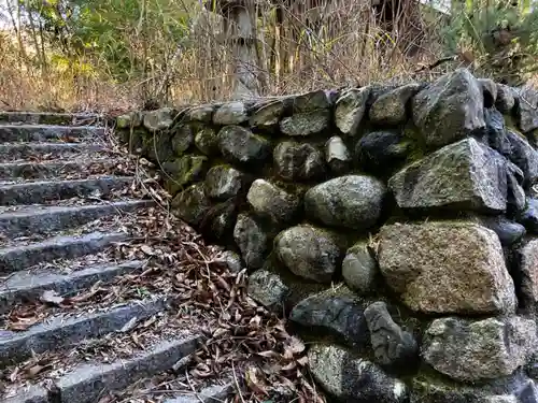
In real life, the weathered rock surface at (x=447, y=268) is about 0.49 meters long.
The estimate for the length of the moss-covered stone at (x=306, y=123) is 0.22 meters.
As for the moss-covered stone at (x=306, y=123) and the weathered rock surface at (x=447, y=268), the farther away is the moss-covered stone.
From where the picture was taken, the dark shaded stone at (x=457, y=180) is about 1.99 meters away.
From one end to the other, the dark shaded stone at (x=457, y=180) is roughly 0.46 meters.
